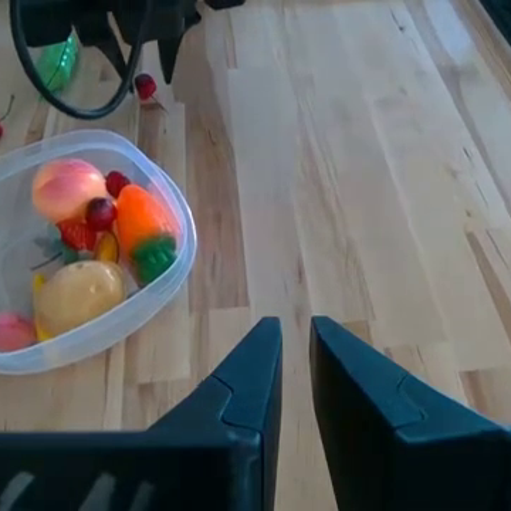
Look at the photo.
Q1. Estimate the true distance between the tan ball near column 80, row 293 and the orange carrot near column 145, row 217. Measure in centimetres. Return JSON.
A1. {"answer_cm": 7}

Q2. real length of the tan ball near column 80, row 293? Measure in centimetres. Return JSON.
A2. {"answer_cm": 6}

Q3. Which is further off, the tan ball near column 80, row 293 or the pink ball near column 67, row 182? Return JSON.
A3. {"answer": "pink ball"}

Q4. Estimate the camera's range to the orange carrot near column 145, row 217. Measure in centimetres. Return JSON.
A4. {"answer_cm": 33}

